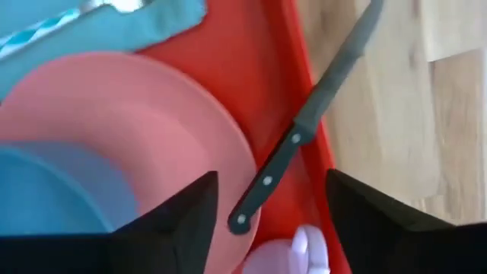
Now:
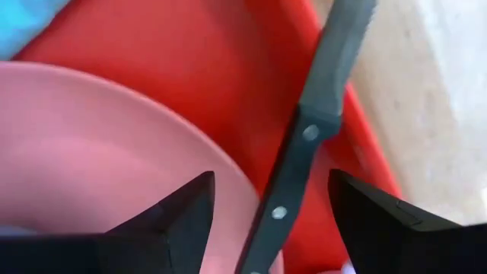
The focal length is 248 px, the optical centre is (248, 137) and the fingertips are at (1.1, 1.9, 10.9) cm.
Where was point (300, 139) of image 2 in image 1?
[289, 140]
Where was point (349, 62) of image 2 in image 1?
[325, 107]
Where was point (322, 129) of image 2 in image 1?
[302, 137]
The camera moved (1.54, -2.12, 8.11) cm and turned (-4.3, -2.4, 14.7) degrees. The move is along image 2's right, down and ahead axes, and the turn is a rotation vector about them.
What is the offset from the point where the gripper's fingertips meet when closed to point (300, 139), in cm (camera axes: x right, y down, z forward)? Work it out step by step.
In image 1: (289, 140)
Lens distortion: small
Without the rotation = (289, 140) rotated by (4.3, 2.4, -14.7) degrees = (297, 110)
Shift in y = 110 - 139 = -29 px
Pixels from centre = 110 - 137 = -27 px
Depth = (focal length × move down - pixels from centre × move ahead) / shift = (248 × (-2.12) - (-27) × 8.11) / (-29) = (-525.76 - (-218.97)) / (-29) = -306.79 / (-29) = 10.6 cm
Right of the camera = (x - centre x) × depth / focal length = (300 - 248) × 10.6 / 248 = 2.2 cm
Down from the camera = (y - centre y) × depth / focal length = (139 - 137) × 10.6 / 248 = 0.1 cm
Offset = (right, down, depth) - fingertips = (2.2, 0.1, 10.6) - (1.1, 1.9, 10.9) = (1.1, -1.8, -0.3) cm
Would closing now pinch that exact spot? maybe
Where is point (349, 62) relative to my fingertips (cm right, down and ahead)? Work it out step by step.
In image 1: (325, 107)
Lens distortion: small
Without the rotation = (325, 107) rotated by (4.3, 2.4, -14.7) degrees = (325, 67)
Shift in x = 325 - 349 = -24 px
Pixels from centre = 325 - 248 = 77 px
Depth = (focal length × move right - pixels from centre × move ahead) / shift = (248 × 1.54 - 77 × 8.11) / (-24) = (381.92 - 624.47) / (-24) = -242.55 / (-24) = 10.1 cm
Right of the camera = (x - centre x) × depth / focal length = (349 - 248) × 10.1 / 248 = 4.1 cm
Down from the camera = (y - centre y) × depth / focal length = (62 - 137) × 10.1 / 248 = -3.1 cm
Offset = (right, down, depth) - fingertips = (4.1, -3.1, 10.1) - (1.1, 1.9, 10.9) = (3.0, -5.0, -0.8) cm
Would closing now pinch that exact spot? no
